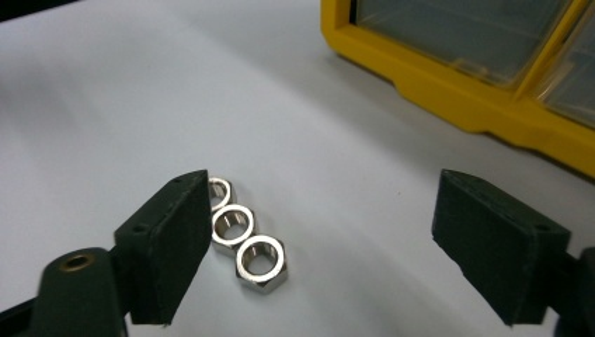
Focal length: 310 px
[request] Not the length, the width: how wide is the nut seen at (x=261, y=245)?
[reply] The nut seen at (x=261, y=245) is approximately 2.1 cm in width.
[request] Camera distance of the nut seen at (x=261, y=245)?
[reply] The camera is separated from the nut seen at (x=261, y=245) by 13.2 cm.
